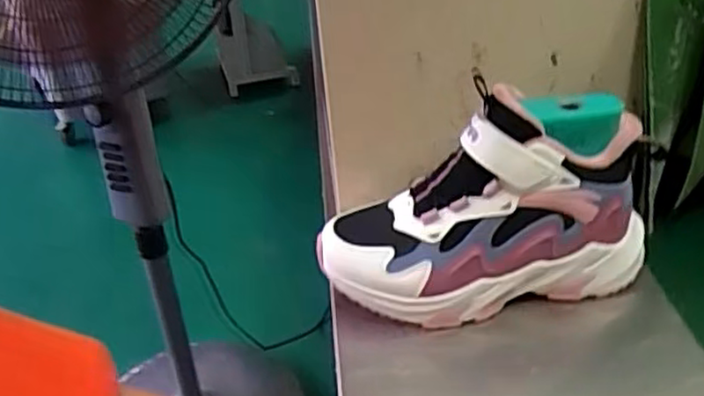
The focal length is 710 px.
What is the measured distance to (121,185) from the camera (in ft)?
3.450

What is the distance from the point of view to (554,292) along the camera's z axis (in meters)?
0.497

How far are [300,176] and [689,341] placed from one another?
1.623 metres

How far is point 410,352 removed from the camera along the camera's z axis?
491 mm

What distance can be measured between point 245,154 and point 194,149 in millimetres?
159

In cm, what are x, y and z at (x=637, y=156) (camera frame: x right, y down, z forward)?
(20.1, -2.9, 49.6)

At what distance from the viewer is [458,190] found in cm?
47.6

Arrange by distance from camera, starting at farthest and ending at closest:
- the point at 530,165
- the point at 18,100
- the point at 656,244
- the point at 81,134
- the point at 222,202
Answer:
1. the point at 81,134
2. the point at 222,202
3. the point at 18,100
4. the point at 656,244
5. the point at 530,165

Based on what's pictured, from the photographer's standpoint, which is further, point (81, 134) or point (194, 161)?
point (81, 134)

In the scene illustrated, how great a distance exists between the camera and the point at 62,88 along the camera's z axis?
868 millimetres

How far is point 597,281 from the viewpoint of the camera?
1.631ft

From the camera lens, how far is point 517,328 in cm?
50.3

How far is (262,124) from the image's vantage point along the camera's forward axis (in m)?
2.150

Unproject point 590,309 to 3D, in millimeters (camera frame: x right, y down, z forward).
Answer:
(169, 79, 501)

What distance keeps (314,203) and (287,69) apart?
76.3 cm

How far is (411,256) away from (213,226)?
1.526 metres

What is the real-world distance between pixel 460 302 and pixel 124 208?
735 mm

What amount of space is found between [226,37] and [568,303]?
7.302ft

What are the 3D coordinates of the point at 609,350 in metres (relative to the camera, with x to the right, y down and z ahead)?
(0.174, 0.103, 0.477)

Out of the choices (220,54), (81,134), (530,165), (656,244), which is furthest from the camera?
(220,54)

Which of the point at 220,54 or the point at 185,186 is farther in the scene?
the point at 220,54

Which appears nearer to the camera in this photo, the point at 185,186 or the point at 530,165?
the point at 530,165

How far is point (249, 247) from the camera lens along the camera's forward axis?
6.305 ft
